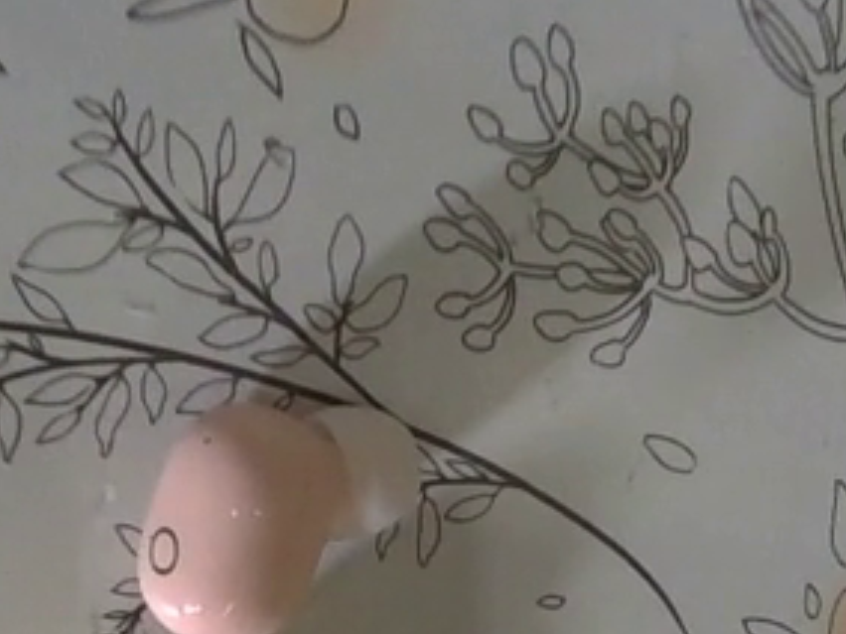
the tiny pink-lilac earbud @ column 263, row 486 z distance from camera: 10cm
